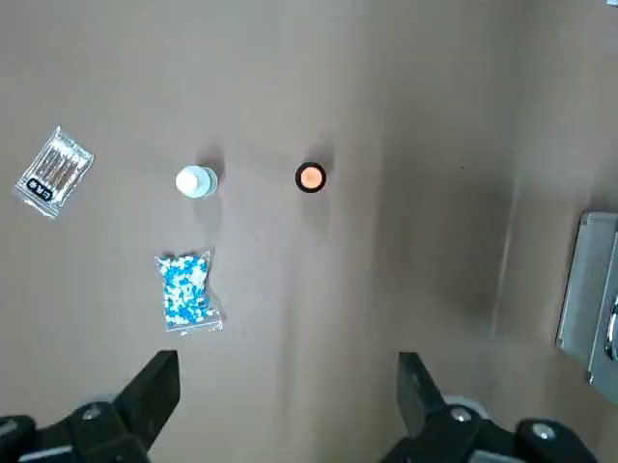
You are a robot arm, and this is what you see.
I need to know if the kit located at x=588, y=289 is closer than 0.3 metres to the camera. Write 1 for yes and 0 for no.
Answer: 0
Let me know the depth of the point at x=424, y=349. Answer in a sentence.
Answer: The distance between the lens and the point at x=424, y=349 is 658 millimetres.
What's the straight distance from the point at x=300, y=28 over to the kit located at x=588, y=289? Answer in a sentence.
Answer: The distance of the point at x=300, y=28 from the kit located at x=588, y=289 is about 621 millimetres.
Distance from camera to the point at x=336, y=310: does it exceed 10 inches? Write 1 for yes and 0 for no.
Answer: 1
